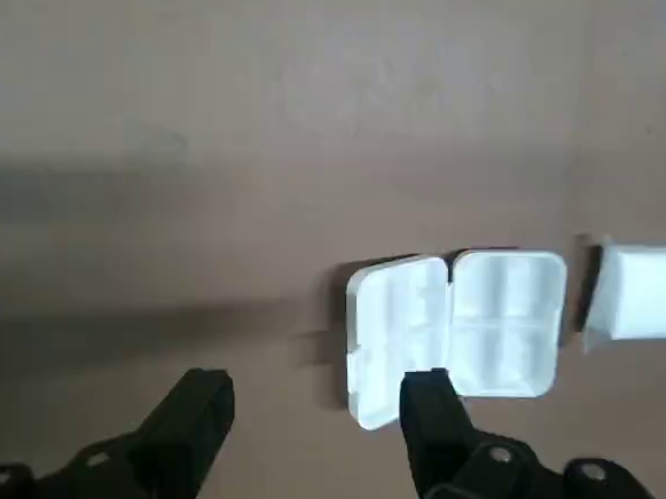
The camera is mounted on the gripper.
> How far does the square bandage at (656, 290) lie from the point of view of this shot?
33.1 cm
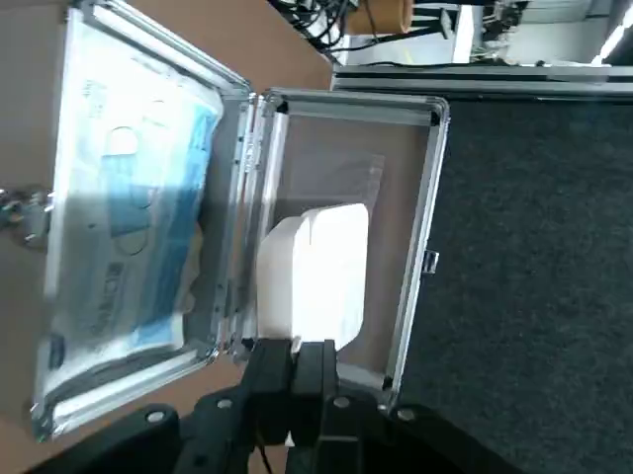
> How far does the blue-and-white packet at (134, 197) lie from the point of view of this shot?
26.9 cm
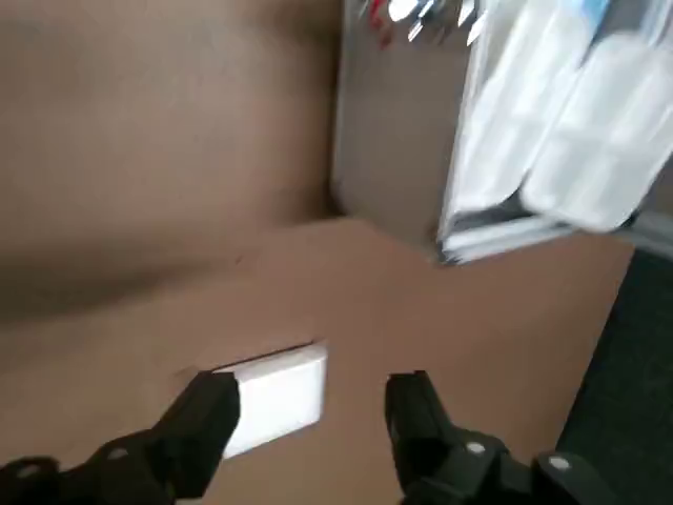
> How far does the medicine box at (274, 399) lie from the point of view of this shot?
33.3 cm
